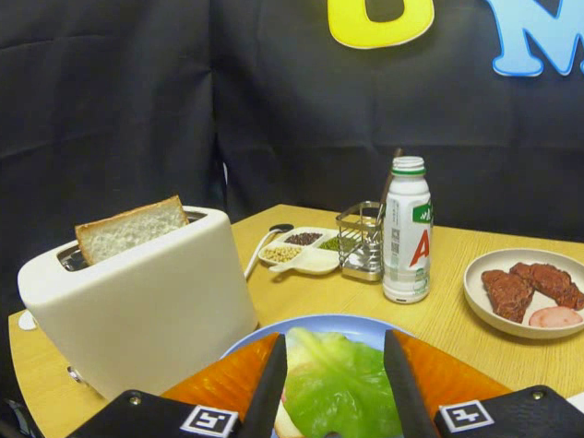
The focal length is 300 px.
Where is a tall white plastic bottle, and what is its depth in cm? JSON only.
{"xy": [407, 233], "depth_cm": 34.7}
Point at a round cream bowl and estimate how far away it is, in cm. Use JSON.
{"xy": [534, 290], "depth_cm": 33.1}
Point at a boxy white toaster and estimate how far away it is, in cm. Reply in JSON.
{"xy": [143, 303], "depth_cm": 19.6}
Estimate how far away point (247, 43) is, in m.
0.736
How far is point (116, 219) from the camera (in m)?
0.214
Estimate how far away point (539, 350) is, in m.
0.248
